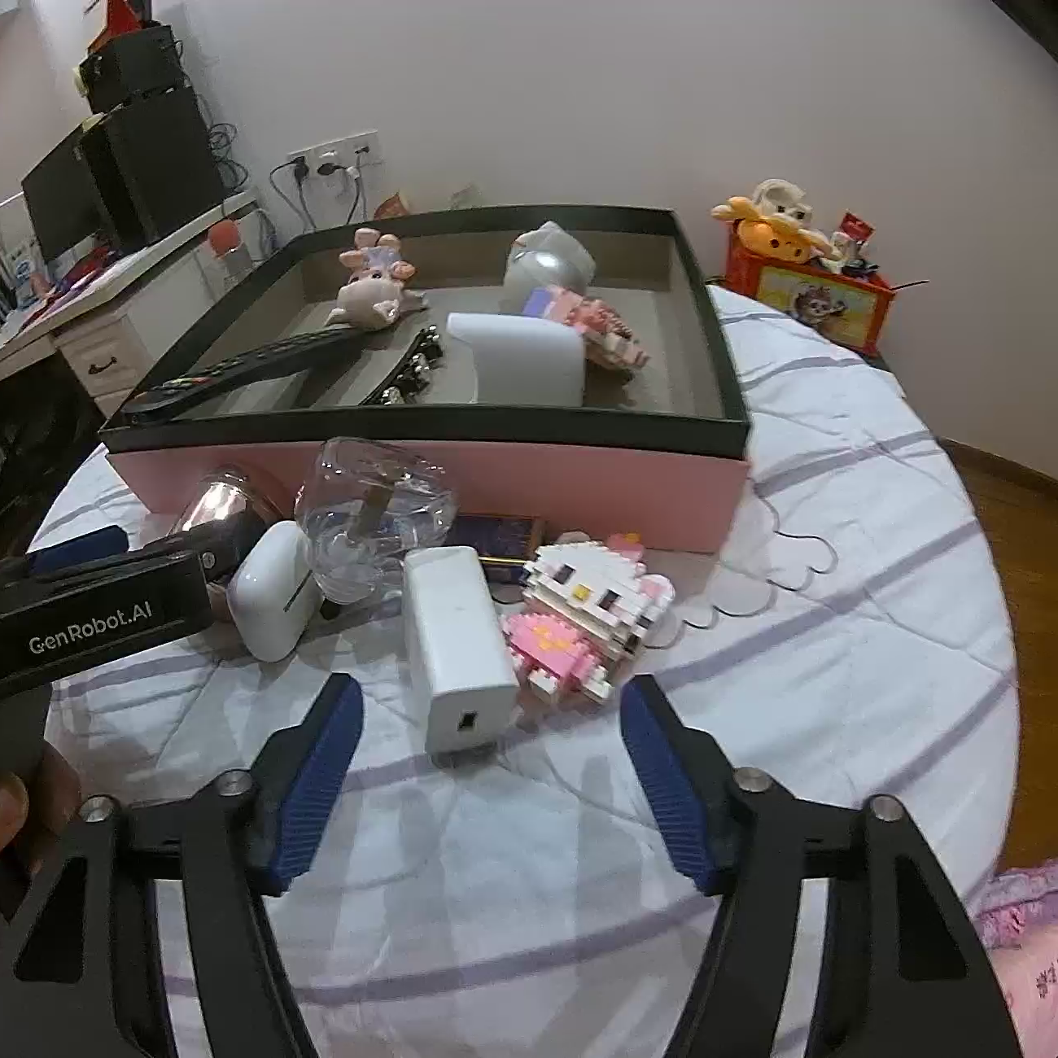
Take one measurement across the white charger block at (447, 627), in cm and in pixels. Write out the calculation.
Physical size ≈ 6.0 cm
Opposite edges: (427, 548), (479, 747)
Size in the image = √((479 − 427)² + (747 − 548)²) = 206 px
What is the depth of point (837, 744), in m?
0.12
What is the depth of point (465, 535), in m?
0.18
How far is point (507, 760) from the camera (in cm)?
14.0
